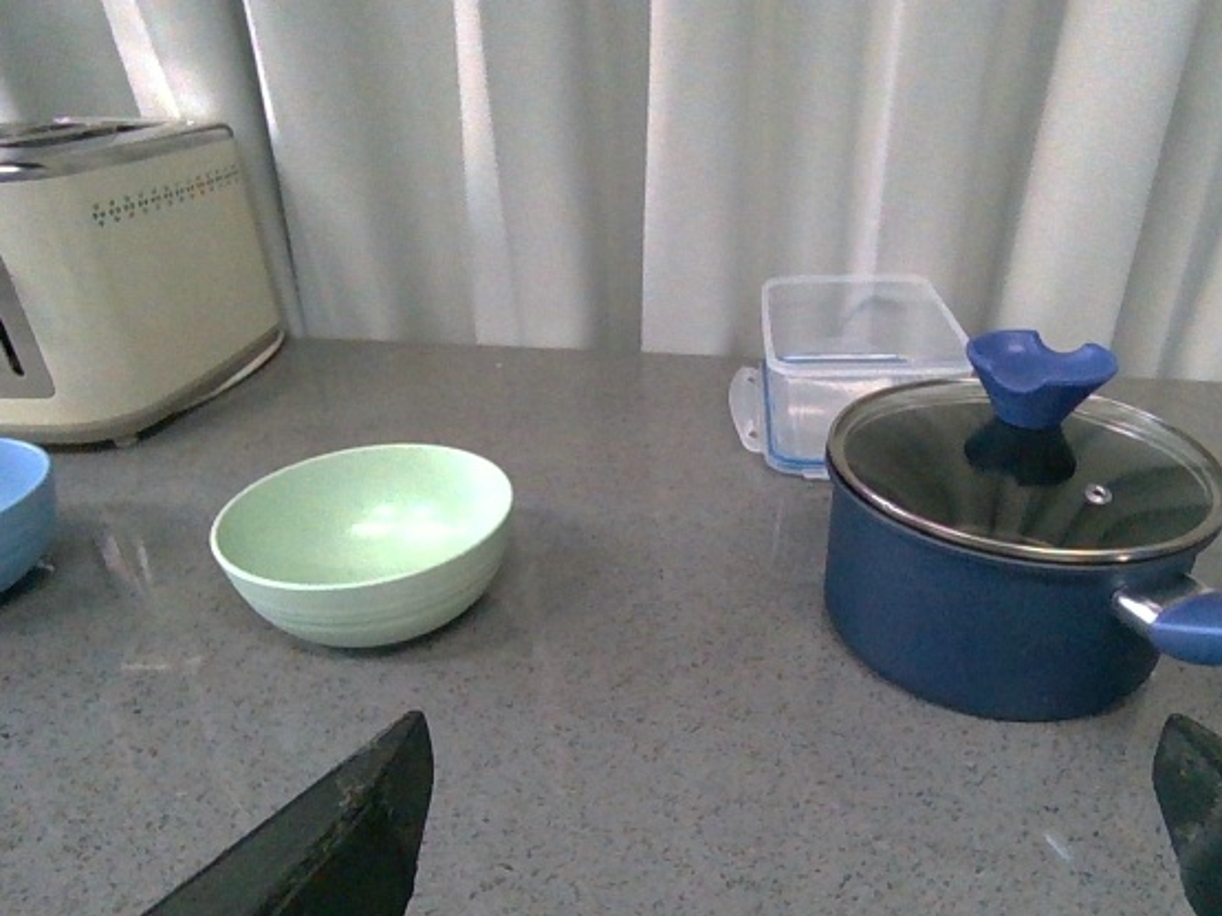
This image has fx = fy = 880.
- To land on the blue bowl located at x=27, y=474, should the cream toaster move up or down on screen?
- Down.
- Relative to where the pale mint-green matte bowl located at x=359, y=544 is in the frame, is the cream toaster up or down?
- Up.
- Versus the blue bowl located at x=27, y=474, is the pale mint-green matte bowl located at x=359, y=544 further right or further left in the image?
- Right.
